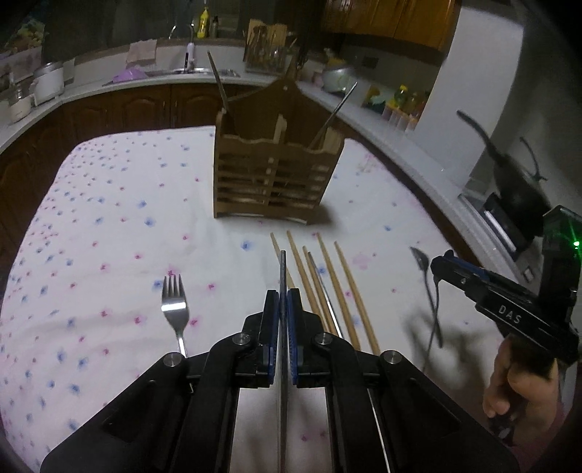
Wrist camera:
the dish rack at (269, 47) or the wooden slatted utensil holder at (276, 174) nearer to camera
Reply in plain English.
The wooden slatted utensil holder, by the look of it.

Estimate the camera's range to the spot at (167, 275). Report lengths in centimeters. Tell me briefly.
Depth: 21.6 cm.

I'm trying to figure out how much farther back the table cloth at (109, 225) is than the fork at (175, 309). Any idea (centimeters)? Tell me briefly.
Roughly 4.2 cm farther from the camera.

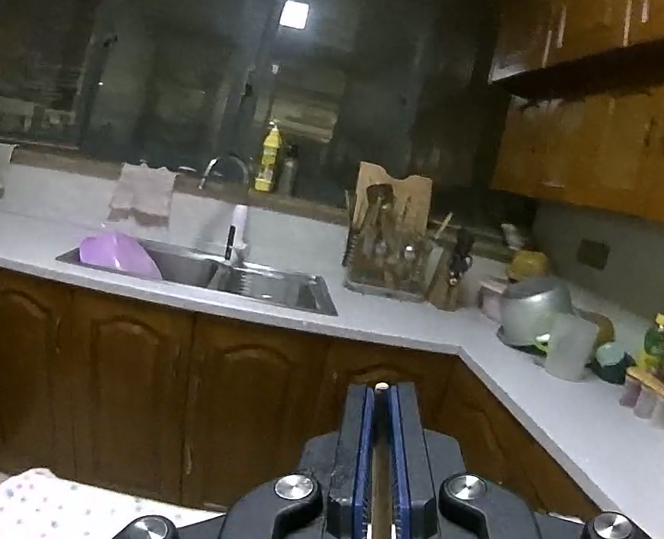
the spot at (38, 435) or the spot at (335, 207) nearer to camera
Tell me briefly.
The spot at (38, 435), by the look of it.

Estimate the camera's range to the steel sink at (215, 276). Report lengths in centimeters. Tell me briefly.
Depth: 143.3 cm.

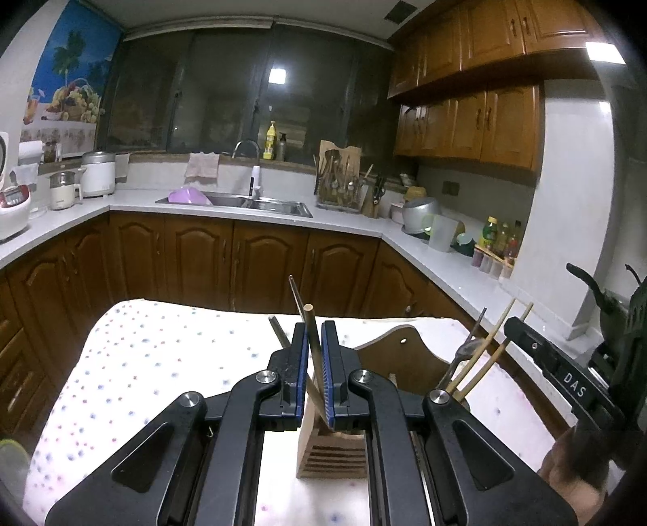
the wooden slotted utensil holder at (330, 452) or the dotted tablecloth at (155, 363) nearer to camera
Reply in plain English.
The wooden slotted utensil holder, by the look of it.

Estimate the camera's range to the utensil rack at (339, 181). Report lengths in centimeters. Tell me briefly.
Depth: 144.1 cm.

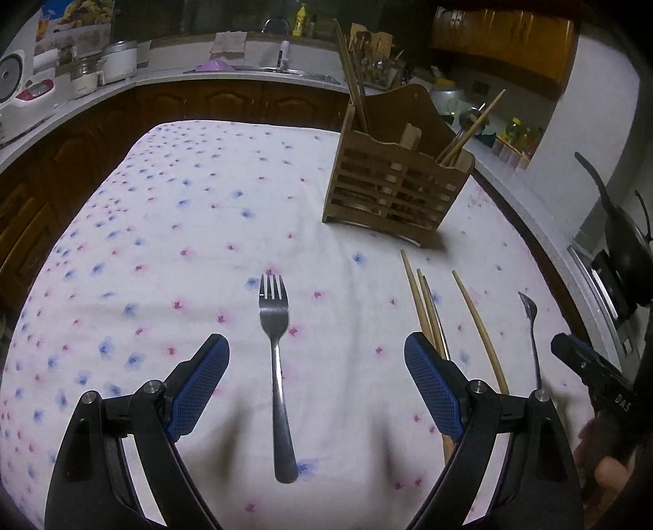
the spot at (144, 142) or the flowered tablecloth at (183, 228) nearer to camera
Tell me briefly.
The flowered tablecloth at (183, 228), by the look of it.

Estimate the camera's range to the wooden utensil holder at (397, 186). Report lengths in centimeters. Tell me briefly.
Depth: 25.0 cm.

